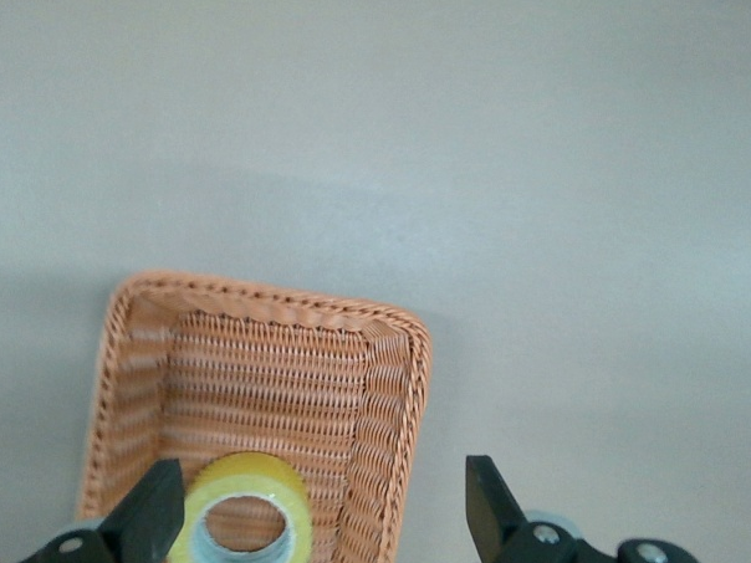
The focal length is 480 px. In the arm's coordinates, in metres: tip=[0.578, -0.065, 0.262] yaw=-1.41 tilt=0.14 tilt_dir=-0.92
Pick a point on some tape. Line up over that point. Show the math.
Tape: at (202, 562)
Going straight down, the gripper lands at: (305, 344)
Error right in the picture ≈ -0.088 m
Error up in the picture ≈ -0.169 m
Picture right, in the arm's axes = (cos(yaw), sin(yaw)) = (cos(-1.41), sin(-1.41)) = (0.160, -0.987)
Picture up, in the arm's axes = (-sin(yaw), cos(yaw)) = (0.987, 0.160)
Move = error right × picture right + error up × picture up = -0.088 × (0.160, -0.987) + (-0.169) × (0.987, 0.160) = (-0.181, 0.060) m
New position = tip + move = (0.578, -0.065) + (-0.181, 0.060) = (0.397, -0.005) m
Length of the move = √((-0.181)² + 0.060²) = 0.191 m
Lined up already (within 0.02 m)? 0.191 ≥ 0.02, so no
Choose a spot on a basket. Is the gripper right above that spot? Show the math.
Basket: at (219, 366)
Going straight down, the gripper lands at: (305, 344)
Error right in the picture ≈ -0.073 m
Error up in the picture ≈ -0.015 m
Picture right, in the arm's axes = (cos(yaw), sin(yaw)) = (cos(-1.41), sin(-1.41)) = (0.160, -0.987)
Picture up, in the arm's axes = (-sin(yaw), cos(yaw)) = (0.987, 0.160)
Move = error right × picture right + error up × picture up = -0.073 × (0.160, -0.987) + (-0.015) × (0.987, 0.160) = (-0.026, 0.070) m
New position = tip + move = (0.578, -0.065) + (-0.026, 0.070) = (0.552, 0.005) m
Length of the move = √((-0.026)² + 0.070²) = 0.075 m
Lined up (within 0.02 m)? 0.075 ≥ 0.02, so no
